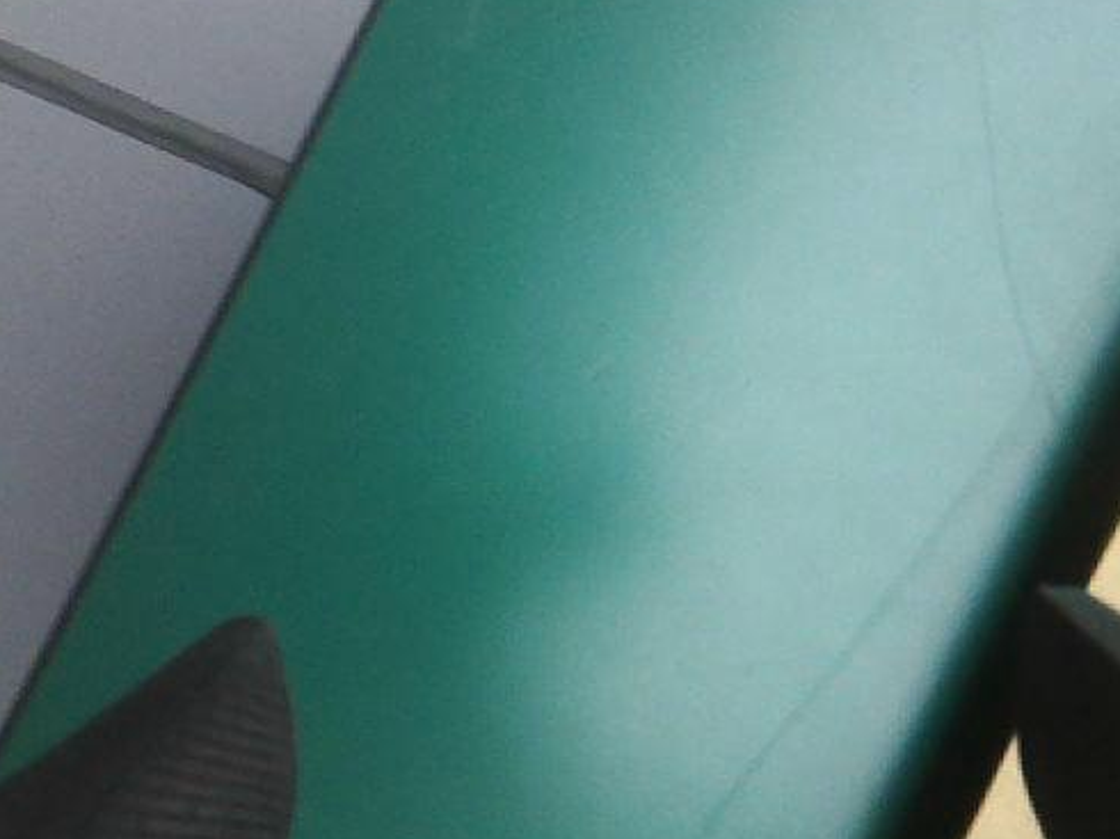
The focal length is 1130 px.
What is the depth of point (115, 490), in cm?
24.7
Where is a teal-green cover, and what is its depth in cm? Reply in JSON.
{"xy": [629, 412], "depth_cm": 26.4}
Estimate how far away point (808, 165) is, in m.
0.270
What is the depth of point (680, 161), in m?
0.266
